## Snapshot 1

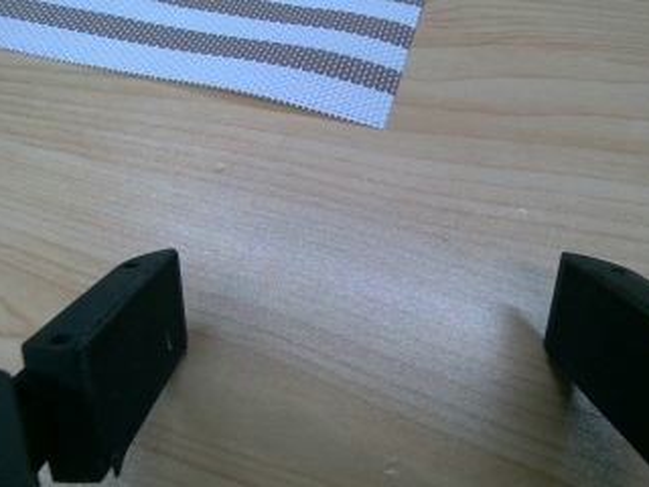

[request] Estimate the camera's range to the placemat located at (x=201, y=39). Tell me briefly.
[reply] That's 15.1 centimeters.
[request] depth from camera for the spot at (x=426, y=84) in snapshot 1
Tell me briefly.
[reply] Looks like 14.1 centimeters.
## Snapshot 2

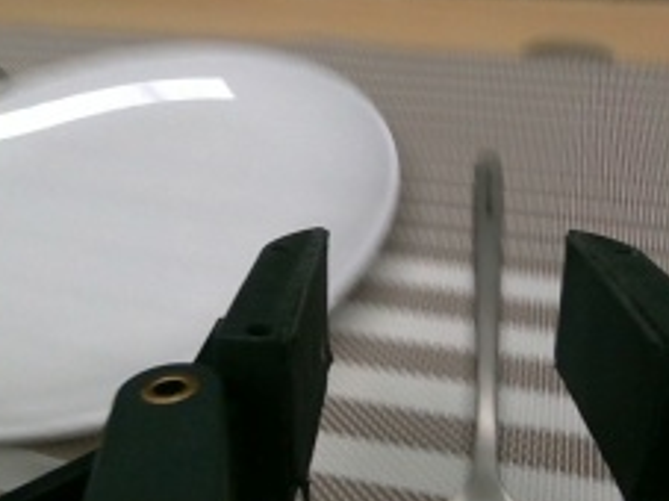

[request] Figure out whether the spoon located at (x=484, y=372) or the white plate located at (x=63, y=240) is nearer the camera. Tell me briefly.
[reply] That's the spoon.
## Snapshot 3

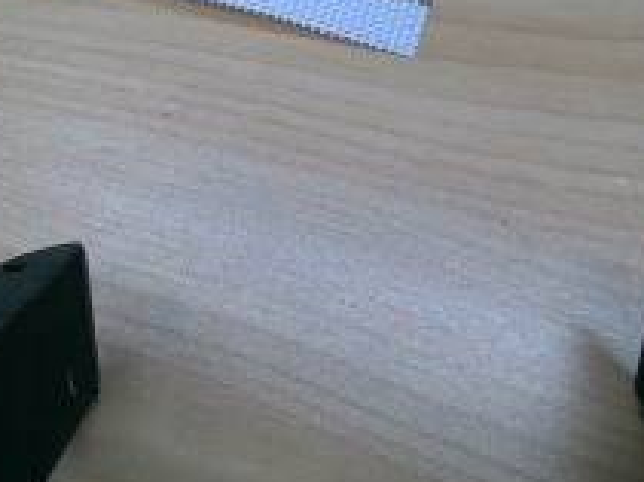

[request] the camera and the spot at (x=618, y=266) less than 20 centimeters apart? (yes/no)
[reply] Yes
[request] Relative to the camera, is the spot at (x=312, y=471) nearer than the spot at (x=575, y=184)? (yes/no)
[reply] Yes
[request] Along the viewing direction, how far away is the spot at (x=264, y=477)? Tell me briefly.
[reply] It's 9.6 centimeters away.
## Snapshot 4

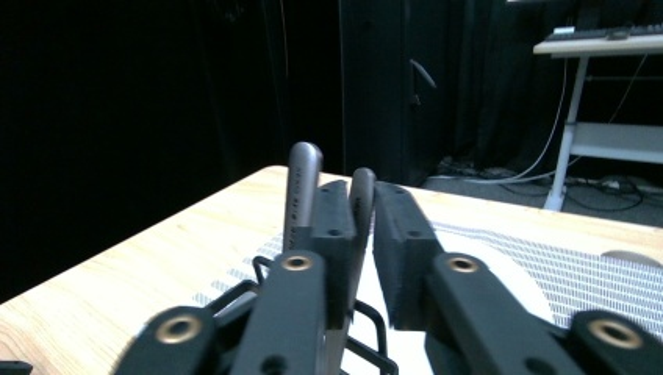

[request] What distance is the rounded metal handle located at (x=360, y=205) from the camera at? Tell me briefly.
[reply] 10.3 centimeters or so.
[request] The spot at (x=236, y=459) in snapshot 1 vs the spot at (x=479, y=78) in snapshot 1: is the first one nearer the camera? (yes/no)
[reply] Yes
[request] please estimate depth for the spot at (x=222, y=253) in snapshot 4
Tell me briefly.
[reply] That's 41.0 centimeters.
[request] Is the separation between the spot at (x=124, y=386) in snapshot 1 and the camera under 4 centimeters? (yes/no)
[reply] No
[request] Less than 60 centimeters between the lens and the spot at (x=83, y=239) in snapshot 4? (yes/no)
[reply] No
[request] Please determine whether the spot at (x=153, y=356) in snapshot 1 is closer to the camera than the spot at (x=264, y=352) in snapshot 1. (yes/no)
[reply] Yes
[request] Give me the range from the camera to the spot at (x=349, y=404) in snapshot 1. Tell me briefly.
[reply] The camera is 9.6 centimeters from the spot at (x=349, y=404) in snapshot 1.
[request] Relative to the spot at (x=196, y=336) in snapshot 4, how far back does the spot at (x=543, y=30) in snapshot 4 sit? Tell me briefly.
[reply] By about 151.5 centimeters.
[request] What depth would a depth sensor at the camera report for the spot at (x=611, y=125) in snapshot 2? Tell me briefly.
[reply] 26.1 centimeters.
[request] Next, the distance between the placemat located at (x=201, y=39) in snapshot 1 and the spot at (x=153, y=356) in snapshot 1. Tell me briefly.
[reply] I'd say 11.8 centimeters.
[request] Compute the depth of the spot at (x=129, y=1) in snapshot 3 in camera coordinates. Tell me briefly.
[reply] It's roughly 13.9 centimeters from the lens.
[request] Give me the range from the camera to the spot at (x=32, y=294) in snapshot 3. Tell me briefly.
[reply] Its depth is about 7.2 centimeters.
